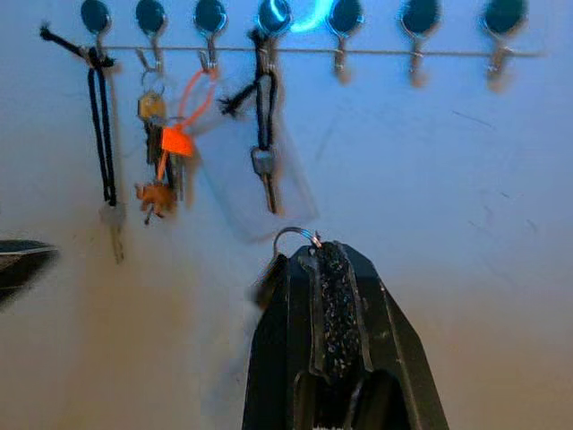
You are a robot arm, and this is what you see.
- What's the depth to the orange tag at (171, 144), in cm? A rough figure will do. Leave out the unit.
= 22
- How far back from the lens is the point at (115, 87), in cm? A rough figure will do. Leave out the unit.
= 25
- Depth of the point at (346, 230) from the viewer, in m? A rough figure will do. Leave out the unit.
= 0.24
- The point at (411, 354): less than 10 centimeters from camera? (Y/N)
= Y
